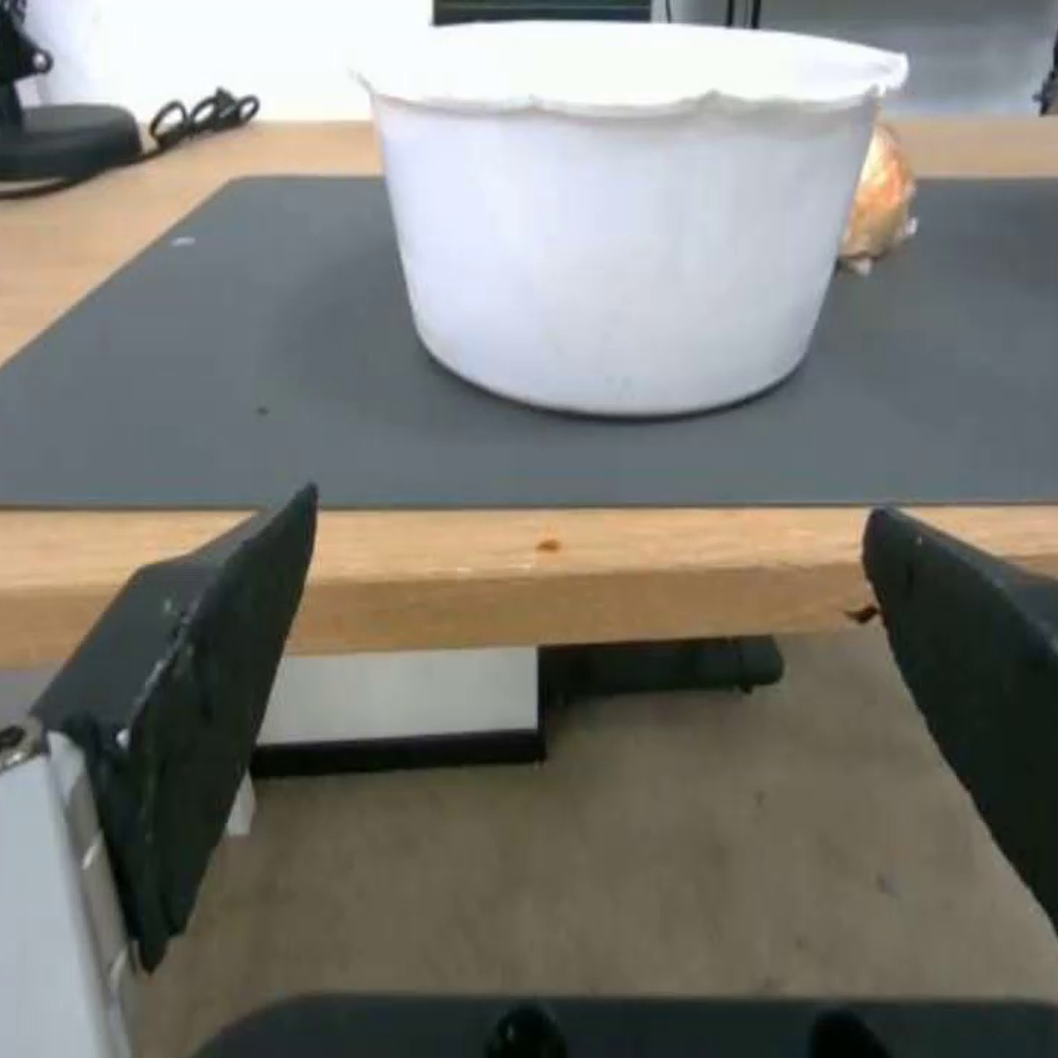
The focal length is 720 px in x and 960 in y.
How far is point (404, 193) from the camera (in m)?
0.267
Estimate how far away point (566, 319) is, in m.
0.254
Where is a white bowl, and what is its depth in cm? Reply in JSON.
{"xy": [623, 196], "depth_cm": 23.1}
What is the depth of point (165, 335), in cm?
34.1
